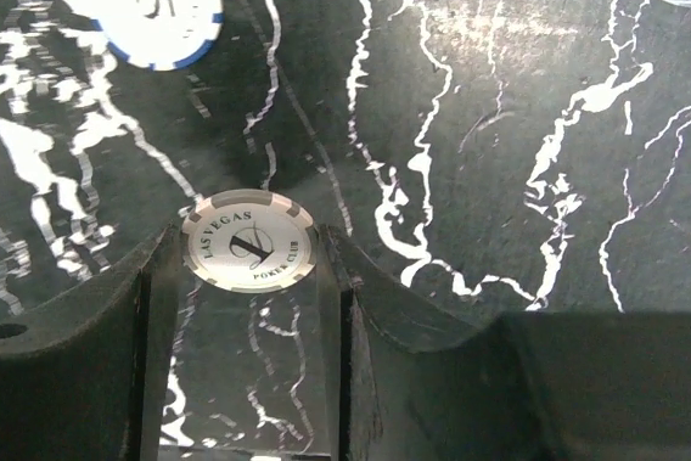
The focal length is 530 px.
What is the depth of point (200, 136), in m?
0.182
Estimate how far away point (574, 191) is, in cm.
17.6
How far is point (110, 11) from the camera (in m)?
0.160
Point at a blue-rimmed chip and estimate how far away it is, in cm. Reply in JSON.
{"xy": [159, 20], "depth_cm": 15.9}
